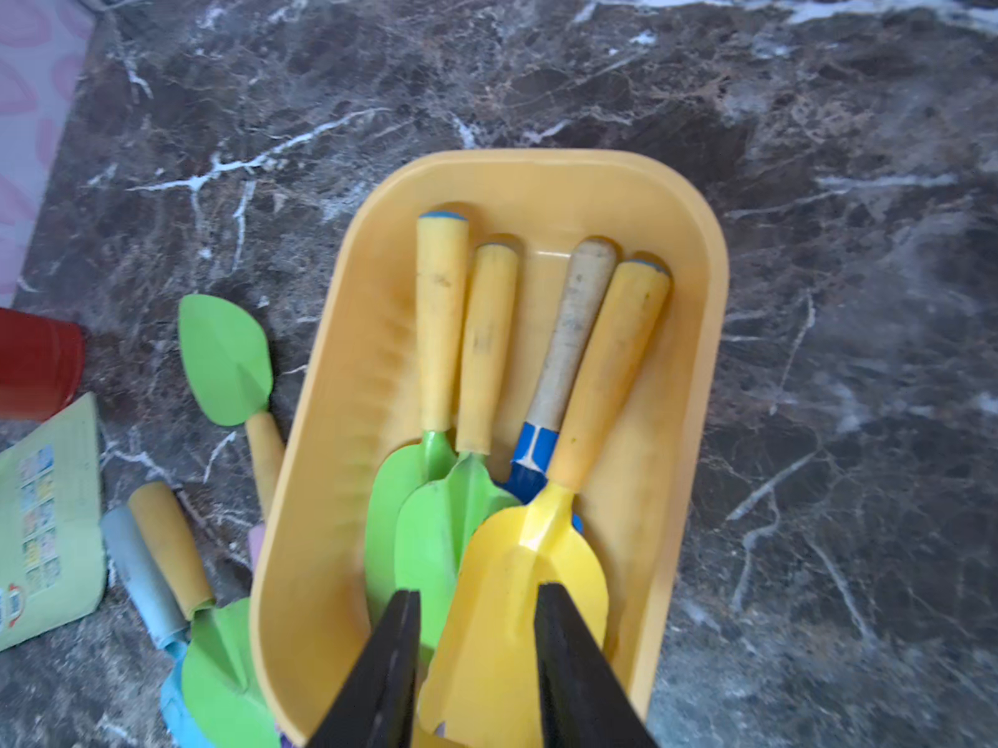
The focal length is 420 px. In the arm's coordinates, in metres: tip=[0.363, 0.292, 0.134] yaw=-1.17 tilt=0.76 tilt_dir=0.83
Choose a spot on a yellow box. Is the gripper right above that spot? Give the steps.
Yellow box: at (555, 198)
Spot straight below the gripper: (556, 543)
Error right in the image ≈ 0.010 m
Error up in the image ≈ 0.141 m
Image right, in the arm's axes = (cos(yaw), sin(yaw)) = (cos(-1.17), sin(-1.17)) = (0.390, -0.921)
Image up, in the arm's axes = (-sin(yaw), cos(yaw)) = (0.921, 0.390)
Move = error right × image right + error up × image up = 0.010 × (0.390, -0.921) + 0.141 × (0.921, 0.390) = (0.134, 0.046) m
Target = tip + move = (0.363, 0.292) + (0.134, 0.046) = (0.497, 0.338) m
Length of the move = √(0.134² + 0.046²) = 0.142 m
Lined up (within 0.02 m)? 0.142 ≥ 0.02, so no
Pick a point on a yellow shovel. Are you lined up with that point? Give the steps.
Yellow shovel: at (480, 697)
Spot straight below the gripper: (556, 543)
Error right in the image ≈ -0.026 m
Error up in the image ≈ -0.052 m
Image right, in the arm's axes = (cos(yaw), sin(yaw)) = (cos(-1.17), sin(-1.17)) = (0.390, -0.921)
Image up, in the arm's axes = (-sin(yaw), cos(yaw)) = (0.921, 0.390)
Move = error right × image right + error up × image up = -0.026 × (0.390, -0.921) + (-0.052) × (0.921, 0.390) = (-0.058, 0.004) m
Target = tip + move = (0.363, 0.292) + (-0.058, 0.004) = (0.305, 0.296) m
Length of the move = √((-0.058)² + 0.004²) = 0.058 m
Lined up (within 0.02 m)? 0.058 ≥ 0.02, so no
